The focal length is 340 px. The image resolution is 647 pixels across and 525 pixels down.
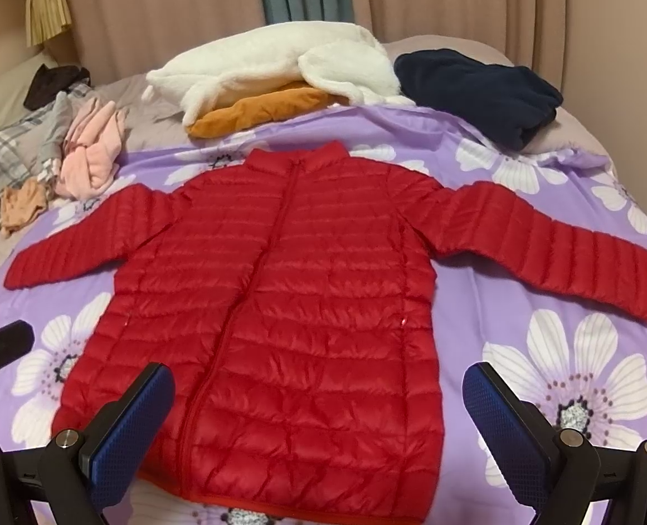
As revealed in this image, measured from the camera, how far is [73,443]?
0.201 feet

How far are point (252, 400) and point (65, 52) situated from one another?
6.011ft

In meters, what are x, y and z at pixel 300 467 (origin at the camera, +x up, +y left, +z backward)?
(-0.161, 0.018, -0.238)

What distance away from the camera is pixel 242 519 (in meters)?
0.23

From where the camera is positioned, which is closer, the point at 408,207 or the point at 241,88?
the point at 408,207

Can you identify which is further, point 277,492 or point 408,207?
point 408,207

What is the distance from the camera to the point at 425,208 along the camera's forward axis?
0.44m

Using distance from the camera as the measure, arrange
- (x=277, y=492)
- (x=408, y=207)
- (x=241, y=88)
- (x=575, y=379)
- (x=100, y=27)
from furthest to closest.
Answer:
(x=100, y=27) → (x=241, y=88) → (x=408, y=207) → (x=575, y=379) → (x=277, y=492)

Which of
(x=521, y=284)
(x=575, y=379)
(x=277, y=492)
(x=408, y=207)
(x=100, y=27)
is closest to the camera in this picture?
(x=277, y=492)

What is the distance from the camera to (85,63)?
1185 millimetres

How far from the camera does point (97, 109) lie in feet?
2.22

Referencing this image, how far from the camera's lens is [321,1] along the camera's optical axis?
100.9 centimetres

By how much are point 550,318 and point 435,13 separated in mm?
1191

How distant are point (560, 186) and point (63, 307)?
83.5 cm

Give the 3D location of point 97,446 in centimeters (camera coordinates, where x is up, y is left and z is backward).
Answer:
(-4.6, 5.6, -6.4)

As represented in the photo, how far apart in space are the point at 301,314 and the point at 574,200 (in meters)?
0.47

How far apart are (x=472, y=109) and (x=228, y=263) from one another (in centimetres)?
47.3

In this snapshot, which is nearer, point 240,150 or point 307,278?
point 307,278

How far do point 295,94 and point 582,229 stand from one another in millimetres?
537

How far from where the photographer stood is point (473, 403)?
4.03 inches

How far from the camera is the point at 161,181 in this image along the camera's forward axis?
0.66 m

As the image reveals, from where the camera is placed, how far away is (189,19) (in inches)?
42.46

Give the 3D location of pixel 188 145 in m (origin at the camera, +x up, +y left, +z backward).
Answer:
(0.252, 0.289, -0.674)
